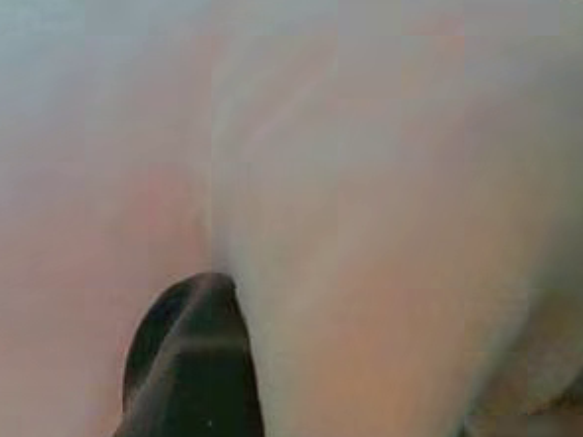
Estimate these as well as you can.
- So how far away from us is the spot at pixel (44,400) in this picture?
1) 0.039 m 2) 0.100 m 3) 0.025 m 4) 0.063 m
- 2)
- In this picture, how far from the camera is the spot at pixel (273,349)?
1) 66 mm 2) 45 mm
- 1)
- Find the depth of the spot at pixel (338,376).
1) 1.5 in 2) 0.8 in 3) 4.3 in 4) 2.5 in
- 4)
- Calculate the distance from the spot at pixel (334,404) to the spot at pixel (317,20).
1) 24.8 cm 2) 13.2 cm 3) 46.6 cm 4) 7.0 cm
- 4)
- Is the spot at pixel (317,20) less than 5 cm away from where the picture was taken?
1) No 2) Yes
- 1)
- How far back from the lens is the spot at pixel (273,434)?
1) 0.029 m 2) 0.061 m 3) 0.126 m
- 2)
